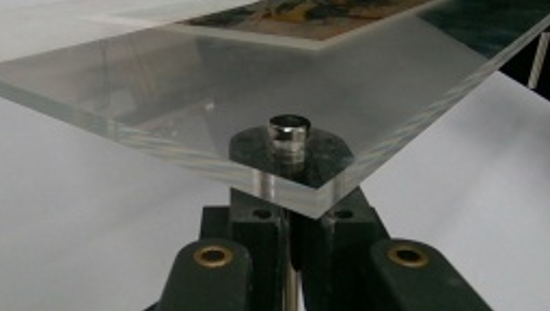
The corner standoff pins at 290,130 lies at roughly 8.7 cm from the camera.
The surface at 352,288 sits 8.0 cm from the camera.
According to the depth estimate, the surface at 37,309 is 14.0 cm from the camera.
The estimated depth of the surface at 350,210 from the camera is 8.2 cm.
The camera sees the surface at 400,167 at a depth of 27.0 cm.
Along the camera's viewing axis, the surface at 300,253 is 9.2 cm out.
